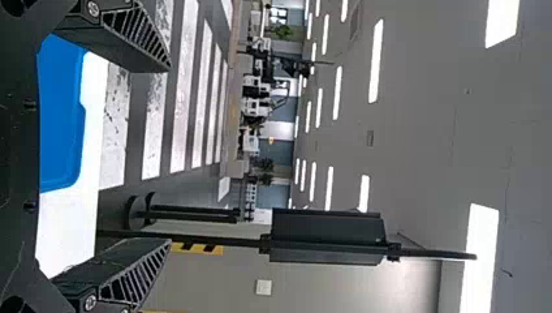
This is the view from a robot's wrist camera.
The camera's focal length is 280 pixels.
What depth does the camera see pixel (x=210, y=48) at? Roughly is fine. Answer in a sentence.
It's roughly 15 ft from the lens.

Which object, pixel (x=281, y=20) or pixel (x=205, y=166), has more distance to the camera? Tell me briefly.
Looks like pixel (x=281, y=20).

Would you say pixel (x=431, y=148) or pixel (x=293, y=193) is farther from the camera? Answer in a sentence.
The more distant is pixel (x=293, y=193).

